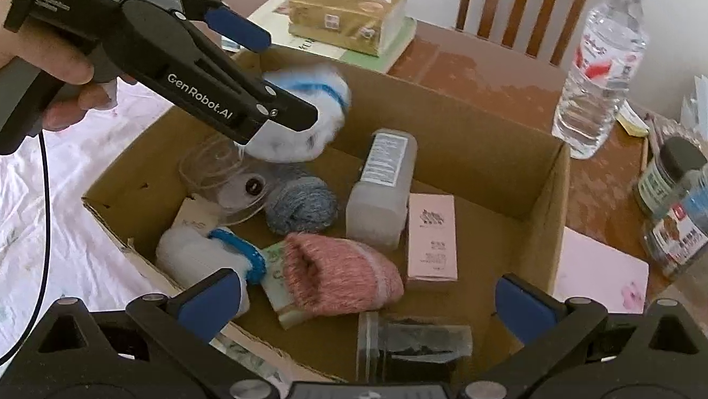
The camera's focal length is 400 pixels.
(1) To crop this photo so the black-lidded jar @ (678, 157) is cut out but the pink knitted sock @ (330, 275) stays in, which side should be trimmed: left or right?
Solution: right
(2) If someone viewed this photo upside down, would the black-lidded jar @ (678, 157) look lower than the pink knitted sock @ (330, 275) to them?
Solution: yes
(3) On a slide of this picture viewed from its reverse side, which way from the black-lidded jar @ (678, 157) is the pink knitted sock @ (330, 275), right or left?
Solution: right
